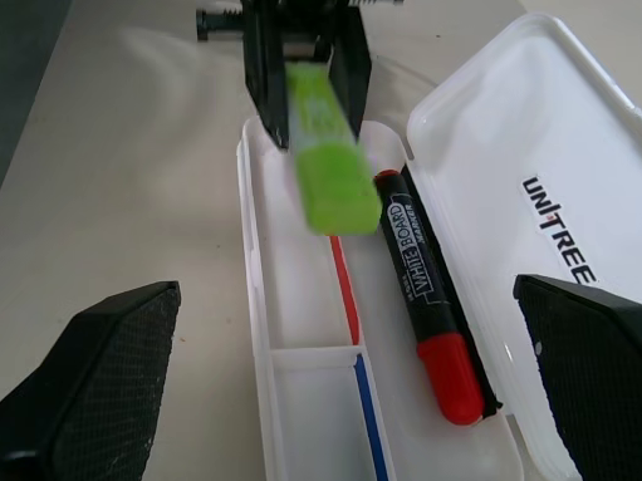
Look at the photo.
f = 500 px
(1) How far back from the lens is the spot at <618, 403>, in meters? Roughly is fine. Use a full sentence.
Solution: The range from the camera to the spot at <618, 403> is 0.07 m.
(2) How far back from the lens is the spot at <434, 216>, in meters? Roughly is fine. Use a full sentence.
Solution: The range from the camera to the spot at <434, 216> is 0.26 m.
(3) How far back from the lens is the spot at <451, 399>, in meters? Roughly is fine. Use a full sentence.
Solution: The range from the camera to the spot at <451, 399> is 0.19 m.
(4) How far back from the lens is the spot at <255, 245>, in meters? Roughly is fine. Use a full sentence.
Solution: The range from the camera to the spot at <255, 245> is 0.23 m.
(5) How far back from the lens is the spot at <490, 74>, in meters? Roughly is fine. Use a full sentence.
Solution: The range from the camera to the spot at <490, 74> is 0.26 m.
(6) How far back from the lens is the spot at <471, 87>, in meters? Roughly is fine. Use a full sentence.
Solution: The range from the camera to the spot at <471, 87> is 0.27 m.
